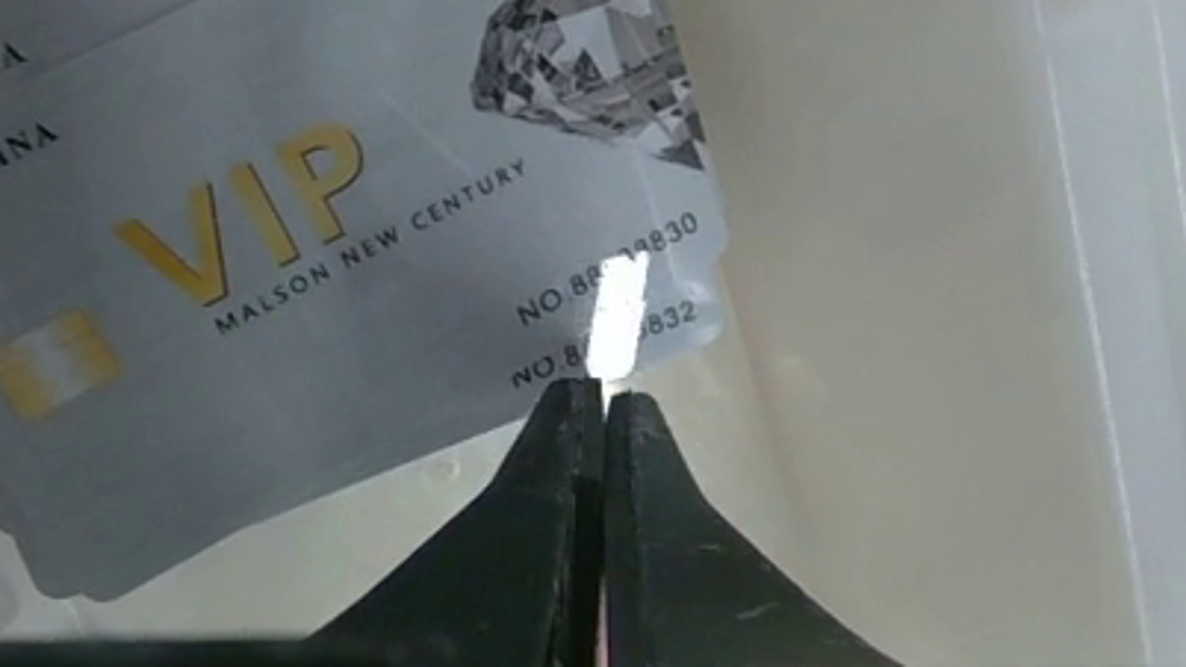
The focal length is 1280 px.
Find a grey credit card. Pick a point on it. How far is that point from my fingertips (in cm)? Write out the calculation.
Where the fingertips would meet: pixel (599, 426), depth ≈ 14.9 cm
Grey credit card: pixel (225, 252), depth ≈ 13.8 cm
Forward = object depth - fingertip depth = 13.8 - 14.9 = -1.1 cm
Right of the fingertips ≈ -4.1 cm
Down from the fingertips ≈ -2.0 cm
Straight-line distance = sqrt(forward^2 + right^2 + down^2) = sqrt((-1.1)^2 + (-4.1)^2 + (-2.0)^2) = 4.7 cm
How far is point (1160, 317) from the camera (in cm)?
11.7
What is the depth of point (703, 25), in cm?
15.3
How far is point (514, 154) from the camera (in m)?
0.147
